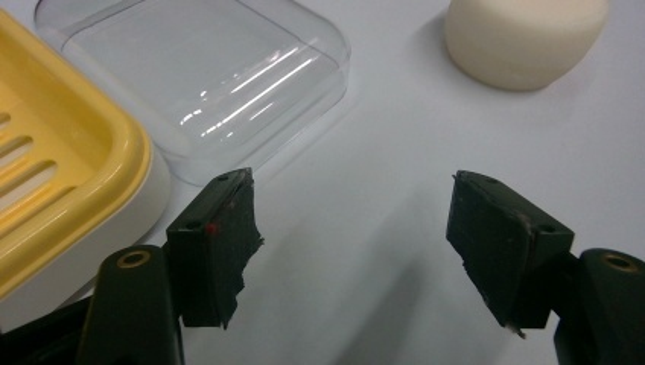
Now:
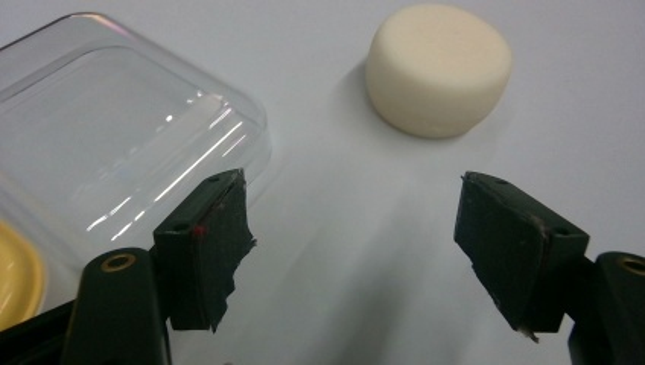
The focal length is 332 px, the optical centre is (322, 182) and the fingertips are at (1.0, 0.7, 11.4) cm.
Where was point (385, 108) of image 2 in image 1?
[462, 53]
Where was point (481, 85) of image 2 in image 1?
[574, 28]
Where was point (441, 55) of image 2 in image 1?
out of view
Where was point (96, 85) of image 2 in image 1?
[180, 15]
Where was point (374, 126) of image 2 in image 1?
[449, 75]
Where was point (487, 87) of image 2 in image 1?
[580, 31]
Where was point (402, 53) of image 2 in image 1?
out of view
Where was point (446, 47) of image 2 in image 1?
out of view
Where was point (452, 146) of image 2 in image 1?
[529, 101]
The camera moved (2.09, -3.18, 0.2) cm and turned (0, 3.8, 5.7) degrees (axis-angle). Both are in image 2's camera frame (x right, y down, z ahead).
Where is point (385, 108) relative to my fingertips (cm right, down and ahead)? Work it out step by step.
Same point in image 1: (462, 53)
Lens distortion: small
Corrected for the turn = (462, 53) rotated by (0, -3.8, -5.7) degrees = (424, 44)
Shift in y = 44 - 108 = -64 px
Pixels from centre = 44 - 182 = -138 px
Depth = (focal length * move down - pixels from centre * move ahead) / shift = (332 * (-3.18) - (-138) * 0.2) / (-64) = (-1055.76 - (-27.6)) / (-64) = -1028.16 / (-64) = 16.1 cm
Right of the camera = (x - centre x) * depth / focal length = (385 - 322) * 16.1 / 332 = 3.1 cm
Down from the camera = (y - centre y) * depth / focal length = (108 - 182) * 16.1 / 332 = -3.6 cm
Offset = (right, down, depth) - fingertips = (3.1, -3.6, 16.1) - (1.0, 0.7, 11.4) = (2.1, -4.3, 4.7) cm
Is that point where the fingertips would close? no
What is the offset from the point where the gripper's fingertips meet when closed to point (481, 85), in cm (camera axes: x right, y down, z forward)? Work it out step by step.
Same point in image 1: (574, 28)
Lens distortion: small
Corrected for the turn = (574, 28) rotated by (0, -3.8, -5.7) degrees = (525, 13)
Shift in y = 13 - 85 = -72 px
Pixels from centre = 13 - 182 = -169 px
Depth = (focal length * move down - pixels from centre * move ahead) / shift = (332 * (-3.18) - (-169) * 0.2) / (-72) = (-1055.76 - (-33.8)) / (-72) = -1021.96 / (-72) = 14.2 cm
Right of the camera = (x - centre x) * depth / focal length = (481 - 322) * 14.2 / 332 = 6.8 cm
Down from the camera = (y - centre y) * depth / focal length = (85 - 182) * 14.2 / 332 = -4.1 cm
Offset = (right, down, depth) - fingertips = (6.8, -4.1, 14.2) - (1.0, 0.7, 11.4) = (5.8, -4.8, 2.8) cm
Is that point where the fingertips would close? no
